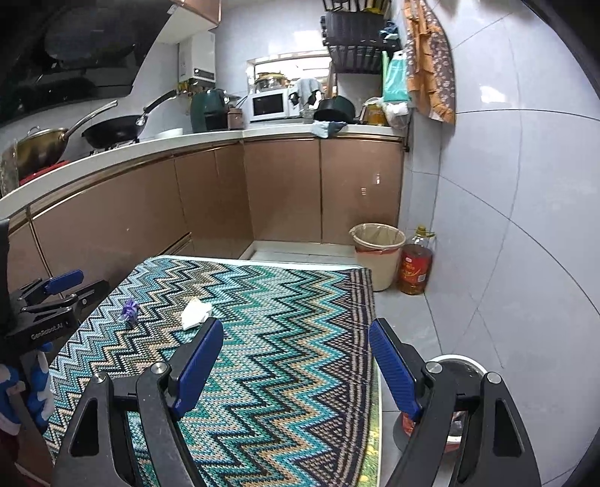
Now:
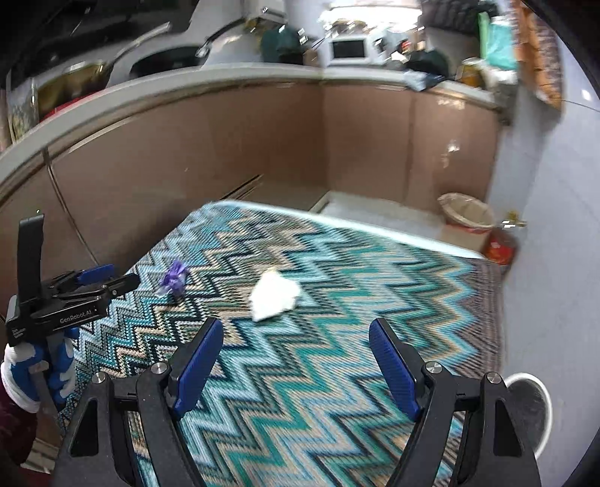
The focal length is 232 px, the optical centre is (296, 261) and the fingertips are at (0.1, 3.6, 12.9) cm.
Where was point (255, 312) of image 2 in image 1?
[184, 324]
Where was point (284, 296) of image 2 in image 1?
[202, 313]
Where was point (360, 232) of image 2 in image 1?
[256, 266]
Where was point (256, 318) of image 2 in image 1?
[184, 328]
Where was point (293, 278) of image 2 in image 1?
[208, 302]
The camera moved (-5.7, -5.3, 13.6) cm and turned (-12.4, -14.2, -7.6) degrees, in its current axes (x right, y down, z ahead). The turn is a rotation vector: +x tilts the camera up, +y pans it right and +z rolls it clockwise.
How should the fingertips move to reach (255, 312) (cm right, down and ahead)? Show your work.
Same point in image 1: (184, 324)
Lens distortion: too large to triangulate
Depth by eye ≈ 26.0 cm
Right of the camera ≈ -4.7 cm
Down from the camera ≈ 5.9 cm
Offset = (right, down, depth) - fingertips = (-4.7, 5.9, 26.0) - (0.1, 3.6, 12.9) = (-4.8, 2.3, 13.1) cm
If I closed now, would that point be between the fingertips? no
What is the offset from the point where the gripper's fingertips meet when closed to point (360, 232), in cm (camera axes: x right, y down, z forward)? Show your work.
Same point in image 1: (256, 266)
Lens distortion: too large to triangulate
Depth by eye ≈ 35.7 cm
Right of the camera ≈ 10.2 cm
Down from the camera ≈ -4.6 cm
Offset = (right, down, depth) - fingertips = (10.2, -4.6, 35.7) - (0.1, 3.6, 12.9) = (10.1, -8.2, 22.8) cm
If I closed now, would that point be between the fingertips? no
